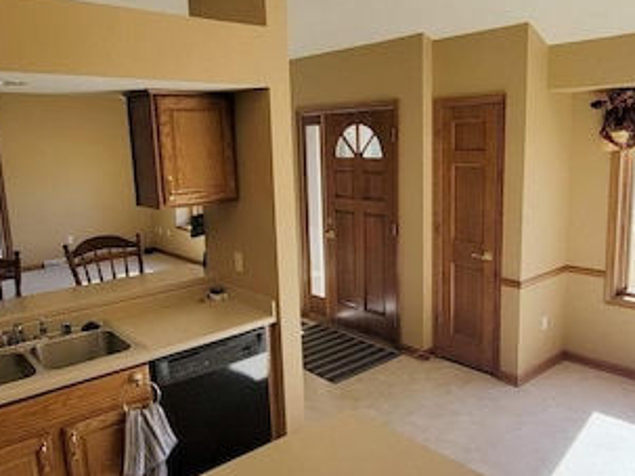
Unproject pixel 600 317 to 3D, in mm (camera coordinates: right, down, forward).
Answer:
(2160, 603, 4046)

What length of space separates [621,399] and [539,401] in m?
0.56

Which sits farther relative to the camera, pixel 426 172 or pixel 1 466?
pixel 426 172

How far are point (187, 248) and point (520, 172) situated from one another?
5226 millimetres

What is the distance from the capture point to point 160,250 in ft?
27.5

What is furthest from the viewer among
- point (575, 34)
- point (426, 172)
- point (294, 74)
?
point (294, 74)

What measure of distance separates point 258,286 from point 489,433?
1.71 metres

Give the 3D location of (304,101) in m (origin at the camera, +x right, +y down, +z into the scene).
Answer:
(-0.09, -1.27, 5.11)

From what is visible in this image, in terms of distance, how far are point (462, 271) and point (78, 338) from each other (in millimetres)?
2723

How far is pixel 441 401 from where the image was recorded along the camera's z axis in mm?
3721

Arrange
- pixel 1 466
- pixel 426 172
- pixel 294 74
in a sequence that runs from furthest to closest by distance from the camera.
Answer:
pixel 294 74 > pixel 426 172 > pixel 1 466

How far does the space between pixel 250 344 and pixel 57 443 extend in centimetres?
87

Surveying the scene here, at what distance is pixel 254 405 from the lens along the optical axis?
2741 millimetres

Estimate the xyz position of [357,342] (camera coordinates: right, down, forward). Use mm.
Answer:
(373, 918, 4846)

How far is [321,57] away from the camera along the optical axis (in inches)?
190

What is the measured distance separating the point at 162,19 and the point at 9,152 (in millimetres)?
6052

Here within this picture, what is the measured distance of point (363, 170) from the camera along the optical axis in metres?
4.68

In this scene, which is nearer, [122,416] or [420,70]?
[122,416]

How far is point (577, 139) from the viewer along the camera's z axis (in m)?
4.01

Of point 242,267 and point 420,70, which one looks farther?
point 420,70

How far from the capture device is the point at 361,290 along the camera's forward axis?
4955 mm

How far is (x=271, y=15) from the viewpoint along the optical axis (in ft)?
8.01

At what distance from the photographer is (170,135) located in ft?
8.48
